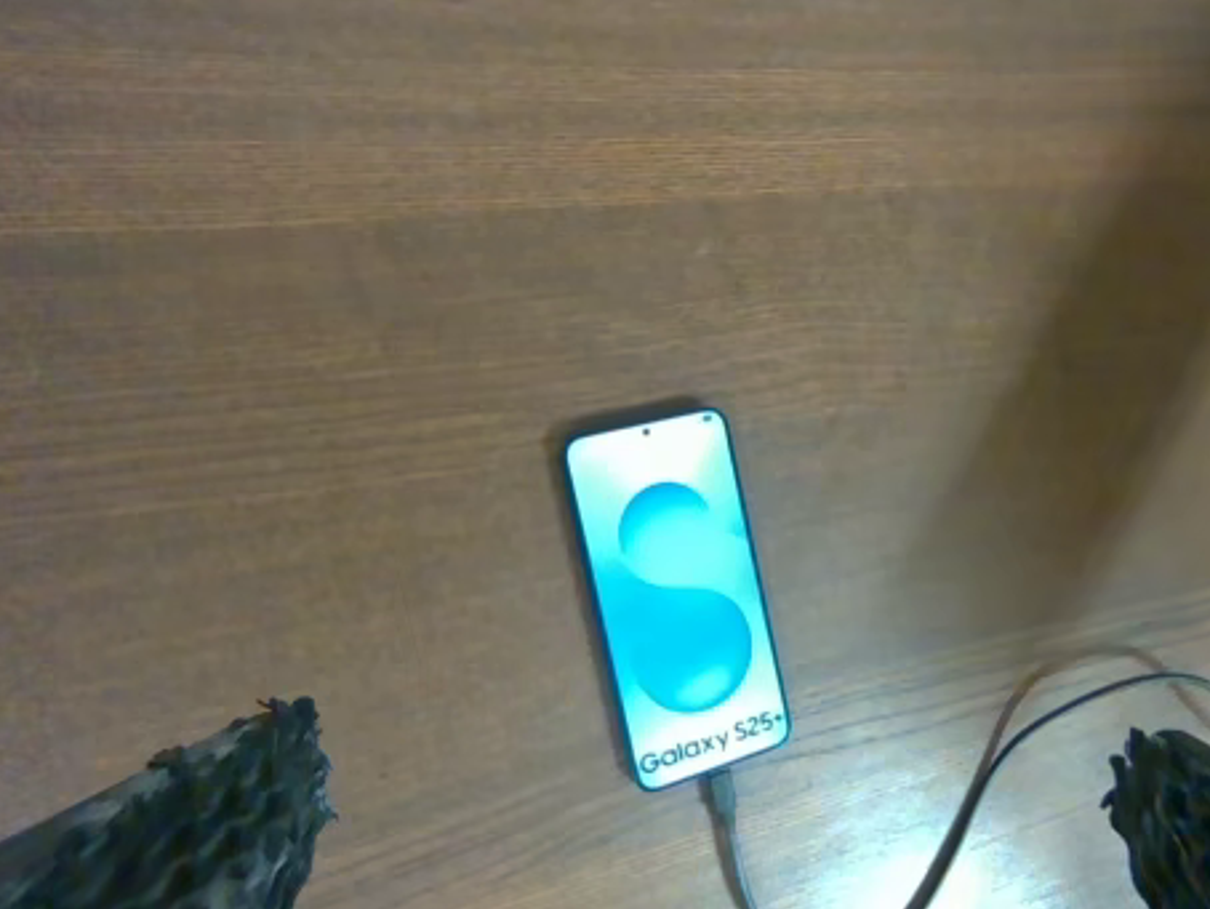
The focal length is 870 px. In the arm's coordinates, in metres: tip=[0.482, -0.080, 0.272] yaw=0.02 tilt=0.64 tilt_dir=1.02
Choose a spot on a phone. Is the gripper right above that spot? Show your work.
Phone: at (656, 483)
Where the gripper would land: (479, 584)
Gap right in the picture ≈ 0.071 m
Gap up in the picture ≈ 0.044 m
Picture right, in the arm's axes = (cos(yaw), sin(yaw)) = (cos(0.02), sin(0.02)) = (1.000, 0.020)
Picture up, in the arm's axes = (-sin(yaw), cos(yaw)) = (-0.020, 1.000)
Move = gap right × picture right + gap up × picture up = 0.071 × (1.000, 0.020) + 0.044 × (-0.020, 1.000) = (0.070, 0.045) m
New position = tip + move = (0.482, -0.080) + (0.070, 0.045) = (0.552, -0.035) m
Length of the move = √(0.070² + 0.045²) = 0.083 m
Lined up (within 0.02 m)? 0.083 ≥ 0.02, so no
